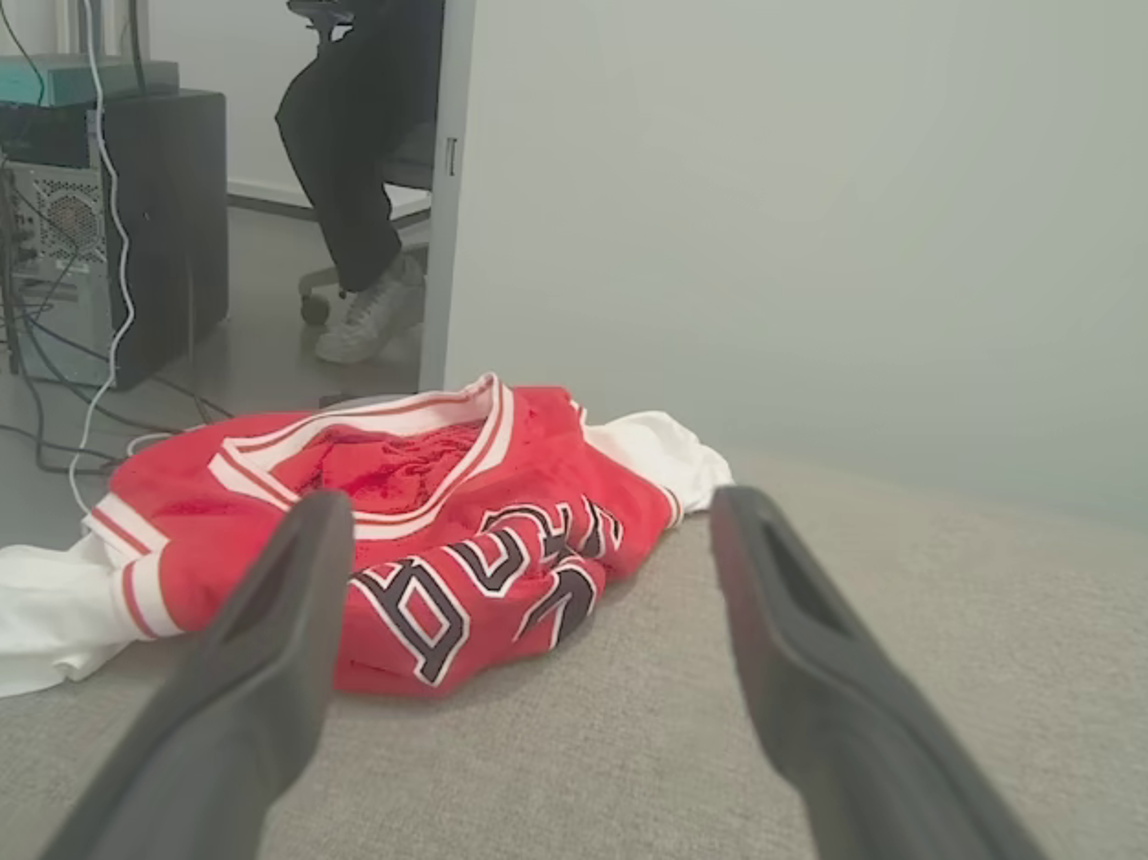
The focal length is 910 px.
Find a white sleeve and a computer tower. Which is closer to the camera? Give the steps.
White sleeve: pixel (11, 628), depth: about 31.4 cm
Computer tower: pixel (70, 279), depth: about 142.8 cm
Compare the depths: 31.4 < 142.8
Closer: white sleeve
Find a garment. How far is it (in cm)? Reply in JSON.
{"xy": [518, 499], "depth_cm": 34.7}
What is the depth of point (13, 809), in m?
0.272
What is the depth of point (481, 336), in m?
0.935
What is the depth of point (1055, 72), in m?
0.701
